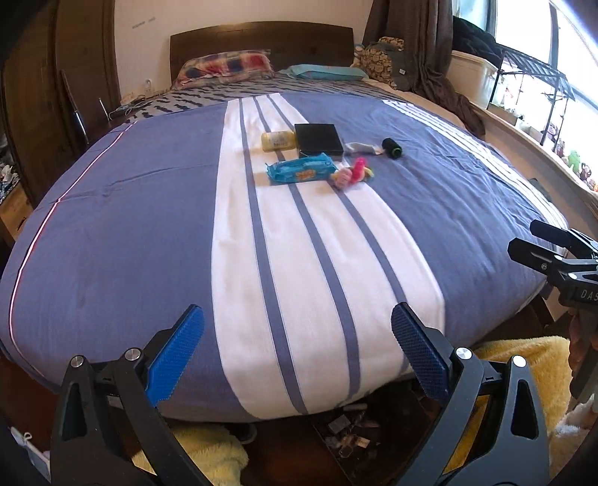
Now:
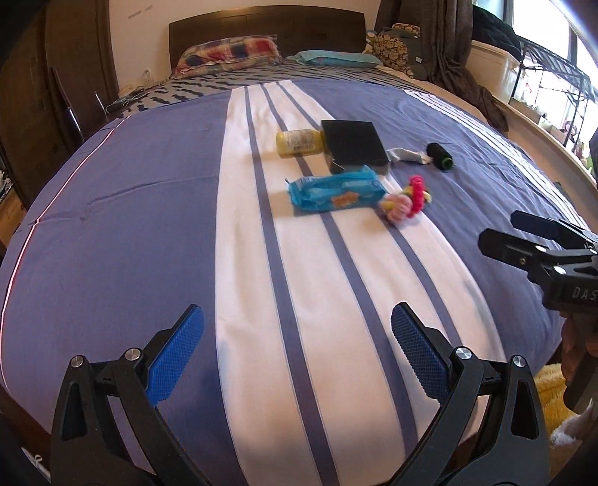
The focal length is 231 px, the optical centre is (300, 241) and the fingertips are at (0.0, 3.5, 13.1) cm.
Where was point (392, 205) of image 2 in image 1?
[338, 175]
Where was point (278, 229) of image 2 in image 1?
[258, 192]
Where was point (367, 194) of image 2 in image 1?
[321, 170]
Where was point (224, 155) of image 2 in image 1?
[222, 151]
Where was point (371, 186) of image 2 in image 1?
[324, 165]
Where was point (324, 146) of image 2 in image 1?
[296, 143]
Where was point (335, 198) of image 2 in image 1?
[298, 174]
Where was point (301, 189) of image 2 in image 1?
[275, 169]
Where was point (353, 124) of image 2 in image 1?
[318, 126]
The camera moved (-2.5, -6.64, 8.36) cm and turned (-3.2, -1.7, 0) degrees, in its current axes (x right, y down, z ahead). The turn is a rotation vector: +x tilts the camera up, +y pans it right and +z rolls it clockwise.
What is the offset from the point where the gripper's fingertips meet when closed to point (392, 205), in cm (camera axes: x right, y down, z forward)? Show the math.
Same point in image 1: (338, 175)
Lens distortion: too large to triangulate
Estimated depth ≈ 19.0 cm
Right of the camera ≈ 8.2 cm
Down from the camera ≈ -3.1 cm
Offset = (right, down, depth) − fingertips = (8.2, -3.1, 19.0) − (0.0, 3.5, 13.1) = (8.2, -6.6, 5.9) cm
Is that point where the fingertips would close? no
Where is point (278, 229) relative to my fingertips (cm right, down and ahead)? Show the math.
Same point in image 1: (258, 192)
Lens distortion: small
With the camera's turn undone = (258, 192) rotated by (3.2, 1.7, 0) degrees = (265, 179)
Parallax in y = 179 − 229 = -50 px
Pixels from centre = 179 − 241 = -62 px
Depth = (focal length × move down − pixels from centre × move ahead) / parallax = (231 × (-6.64) − (-62) × 8.36) / (-50) = (-1533.84 − (-518.32)) / (-50) = -1015.52 / (-50) = 20.3 cm
Right of the camera = (x − centre x) × depth / focal length = (278 − 300) × 20.3 / 231 = -1.9 cm
Down from the camera = (y − centre y) × depth / focal length = (229 − 241) × 20.3 / 231 = -1.1 cm
Offset = (right, down, depth) − fingertips = (-1.9, -1.1, 20.3) − (0.0, 3.5, 13.1) = (-1.9, -4.6, 7.2) cm
Is that point where the fingertips would close? no
